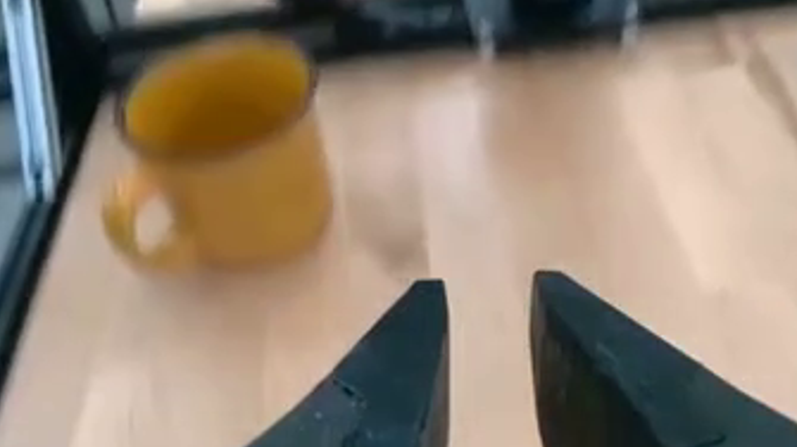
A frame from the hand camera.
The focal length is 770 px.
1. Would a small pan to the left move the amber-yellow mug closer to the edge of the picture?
No
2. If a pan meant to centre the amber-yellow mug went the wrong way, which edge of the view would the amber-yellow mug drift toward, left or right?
Left
